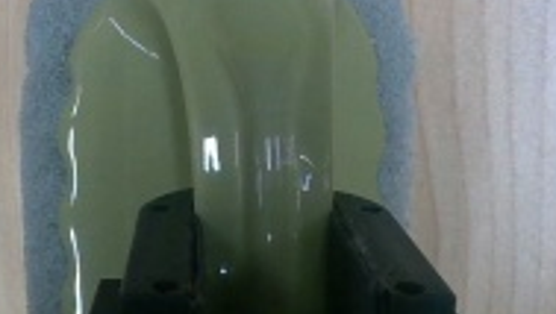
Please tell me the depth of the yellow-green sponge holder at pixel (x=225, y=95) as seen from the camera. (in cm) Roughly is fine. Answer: 10 cm
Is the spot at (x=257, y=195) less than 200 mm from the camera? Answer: Yes
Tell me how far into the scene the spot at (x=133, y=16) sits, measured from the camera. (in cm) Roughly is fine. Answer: 11 cm
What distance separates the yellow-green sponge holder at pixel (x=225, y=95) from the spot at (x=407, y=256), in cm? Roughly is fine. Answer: 4 cm
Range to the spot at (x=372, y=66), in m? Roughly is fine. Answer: 0.13 m
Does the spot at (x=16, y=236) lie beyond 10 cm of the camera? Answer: Yes
